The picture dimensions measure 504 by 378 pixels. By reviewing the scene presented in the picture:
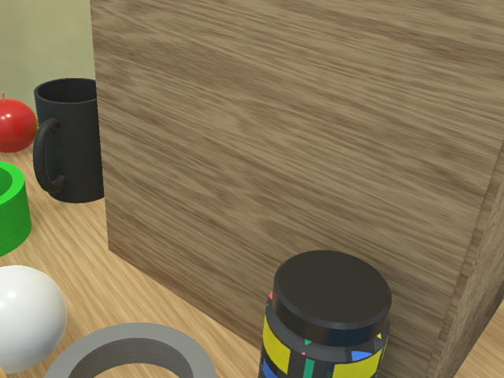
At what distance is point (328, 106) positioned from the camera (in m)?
0.282

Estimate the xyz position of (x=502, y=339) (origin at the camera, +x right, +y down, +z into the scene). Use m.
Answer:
(0.189, 0.114, 0.420)

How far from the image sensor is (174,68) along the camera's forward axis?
34.4 cm

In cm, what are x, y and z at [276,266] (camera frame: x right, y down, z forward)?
(1.6, 4.9, 35.0)

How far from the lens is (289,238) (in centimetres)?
33.4

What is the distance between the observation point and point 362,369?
0.262 m

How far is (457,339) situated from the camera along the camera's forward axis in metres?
0.326

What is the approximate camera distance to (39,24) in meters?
0.777

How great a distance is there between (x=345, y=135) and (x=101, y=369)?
0.224 metres

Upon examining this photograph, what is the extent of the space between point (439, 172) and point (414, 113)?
29 millimetres

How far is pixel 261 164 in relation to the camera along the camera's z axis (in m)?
0.326

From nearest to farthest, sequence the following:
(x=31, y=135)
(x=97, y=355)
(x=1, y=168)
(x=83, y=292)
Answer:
(x=97, y=355), (x=83, y=292), (x=1, y=168), (x=31, y=135)

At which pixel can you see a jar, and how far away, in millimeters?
(325, 318), 249 millimeters

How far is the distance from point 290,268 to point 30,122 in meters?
0.427

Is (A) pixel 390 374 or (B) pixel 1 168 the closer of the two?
(A) pixel 390 374

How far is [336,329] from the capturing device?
24.7cm

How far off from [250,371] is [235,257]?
79 mm

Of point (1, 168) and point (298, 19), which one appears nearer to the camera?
point (298, 19)
